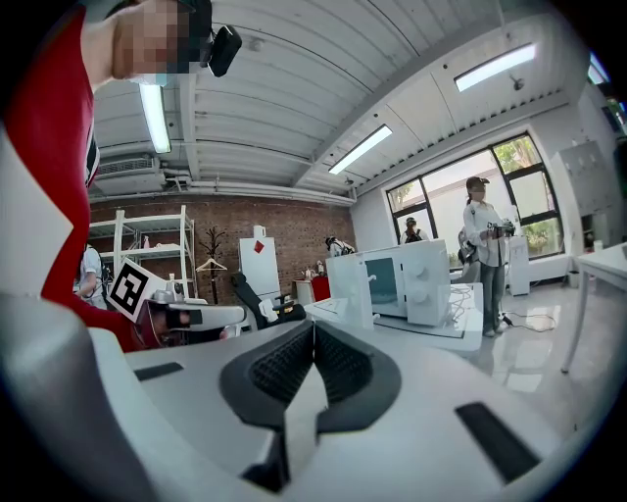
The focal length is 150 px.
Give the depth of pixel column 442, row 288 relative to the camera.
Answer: 0.34 m
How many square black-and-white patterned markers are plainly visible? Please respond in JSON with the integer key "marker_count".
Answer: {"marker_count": 1}
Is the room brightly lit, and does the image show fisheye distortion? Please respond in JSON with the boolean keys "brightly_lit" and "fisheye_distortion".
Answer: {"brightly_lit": true, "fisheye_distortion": true}
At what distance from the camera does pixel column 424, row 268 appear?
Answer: 0.34 m
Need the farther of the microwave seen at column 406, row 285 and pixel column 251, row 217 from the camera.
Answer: pixel column 251, row 217
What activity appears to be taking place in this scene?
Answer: People appear to be using hand-held gripper devices, possibly to record demonstrations.
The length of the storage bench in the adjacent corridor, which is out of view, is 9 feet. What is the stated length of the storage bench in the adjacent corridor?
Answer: 9 feet
